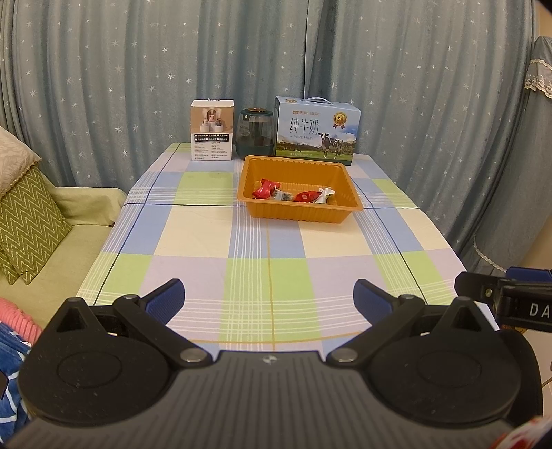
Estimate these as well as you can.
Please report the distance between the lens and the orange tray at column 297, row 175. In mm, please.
702
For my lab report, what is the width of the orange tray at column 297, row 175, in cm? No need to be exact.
28
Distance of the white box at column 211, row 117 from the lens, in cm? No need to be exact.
74
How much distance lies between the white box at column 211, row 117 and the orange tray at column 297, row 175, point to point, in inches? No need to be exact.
13
